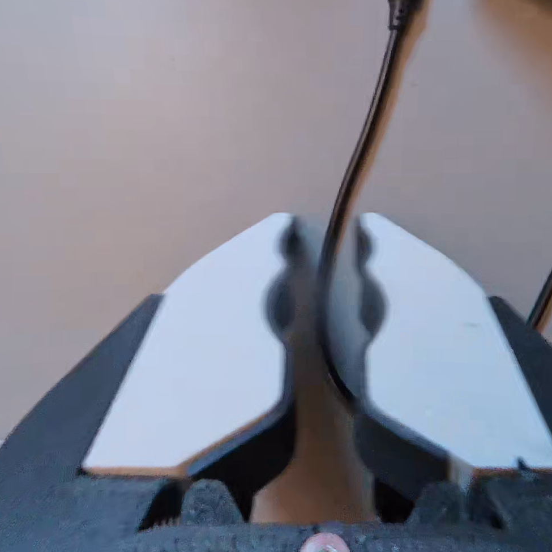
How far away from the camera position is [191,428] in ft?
0.23

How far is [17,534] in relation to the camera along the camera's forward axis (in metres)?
0.06

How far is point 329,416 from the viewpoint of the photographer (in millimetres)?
158

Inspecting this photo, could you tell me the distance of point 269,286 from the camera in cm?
9.8

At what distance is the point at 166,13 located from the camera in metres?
0.14

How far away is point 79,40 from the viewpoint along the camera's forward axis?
14.5 centimetres

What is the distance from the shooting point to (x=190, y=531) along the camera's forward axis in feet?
0.18

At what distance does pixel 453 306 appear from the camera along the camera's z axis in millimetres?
89

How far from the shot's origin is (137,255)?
0.15 m
